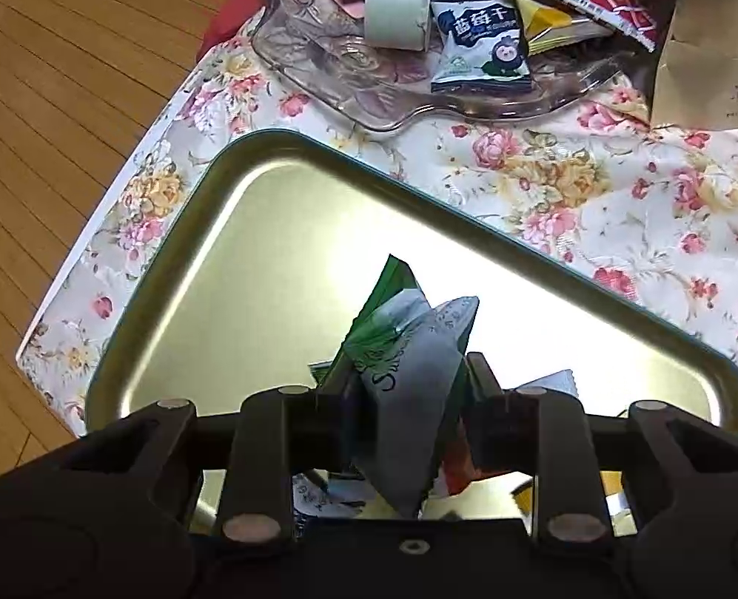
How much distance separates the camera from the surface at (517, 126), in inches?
10.1 inches

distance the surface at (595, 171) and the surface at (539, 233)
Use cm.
4.2 centimeters

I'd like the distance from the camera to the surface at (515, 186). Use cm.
26.1 centimeters

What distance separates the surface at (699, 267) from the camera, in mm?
248 millimeters

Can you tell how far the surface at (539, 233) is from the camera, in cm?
26.2 centimeters

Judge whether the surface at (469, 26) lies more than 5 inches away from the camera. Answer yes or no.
Yes

